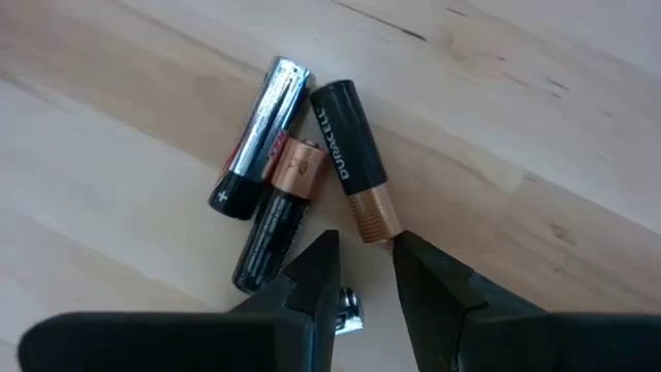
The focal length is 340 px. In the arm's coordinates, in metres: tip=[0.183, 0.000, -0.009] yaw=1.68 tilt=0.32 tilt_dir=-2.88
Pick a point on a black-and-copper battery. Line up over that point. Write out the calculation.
Black-and-copper battery: pixel (304, 160)
Spot straight below the gripper: (366, 246)
Offset right in the picture ≈ -0.019 m
Offset up in the picture ≈ 0.027 m
Picture right, in the arm's axes = (cos(yaw), sin(yaw)) = (cos(1.68), sin(1.68)) = (-0.109, 0.994)
Picture up, in the arm's axes = (-sin(yaw), cos(yaw)) = (-0.994, -0.109)
Move = offset right × picture right + offset up × picture up = -0.019 × (-0.109, 0.994) + 0.027 × (-0.994, -0.109) = (-0.025, -0.022) m
Target = tip + move = (0.183, 0.000) + (-0.025, -0.022) = (0.158, -0.022) m
Distance to move = √((-0.025)² + (-0.022)²) = 0.033 m
Lined up before moving (within 0.02 m)? 0.033 ≥ 0.02, so no
